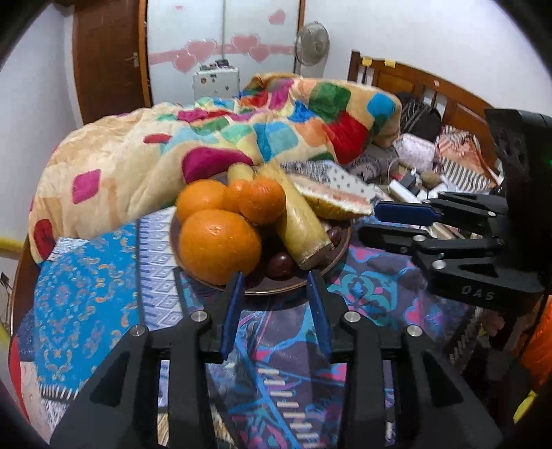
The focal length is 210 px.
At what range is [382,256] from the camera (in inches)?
8.29

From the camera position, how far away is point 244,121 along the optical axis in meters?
0.577

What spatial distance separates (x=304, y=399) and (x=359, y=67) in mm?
1818

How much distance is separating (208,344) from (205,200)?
0.150 metres

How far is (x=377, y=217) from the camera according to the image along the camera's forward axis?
0.174 meters

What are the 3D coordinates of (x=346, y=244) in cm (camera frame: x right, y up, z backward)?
(6.6, -2.1, -19.2)

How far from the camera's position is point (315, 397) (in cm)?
11.2

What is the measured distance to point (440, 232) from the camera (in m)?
0.498

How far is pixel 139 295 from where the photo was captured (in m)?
0.167

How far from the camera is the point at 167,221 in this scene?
0.240 m

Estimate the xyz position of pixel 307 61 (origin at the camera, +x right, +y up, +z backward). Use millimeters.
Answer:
(260, 1335, -1380)

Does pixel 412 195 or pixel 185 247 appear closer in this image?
pixel 185 247

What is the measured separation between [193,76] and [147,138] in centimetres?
120.5

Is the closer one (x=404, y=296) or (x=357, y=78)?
(x=404, y=296)

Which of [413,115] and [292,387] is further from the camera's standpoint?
[413,115]

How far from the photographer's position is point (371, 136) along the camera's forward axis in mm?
557

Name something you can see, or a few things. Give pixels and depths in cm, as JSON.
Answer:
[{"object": "small dark red fruit", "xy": [281, 264], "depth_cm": 17.0}, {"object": "pale yellow cane-like stalk", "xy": [300, 221], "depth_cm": 16.7}, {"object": "biggest orange", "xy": [218, 246], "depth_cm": 14.0}, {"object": "plate", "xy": [340, 251], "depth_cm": 18.6}]

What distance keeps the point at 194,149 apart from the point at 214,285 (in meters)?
0.329
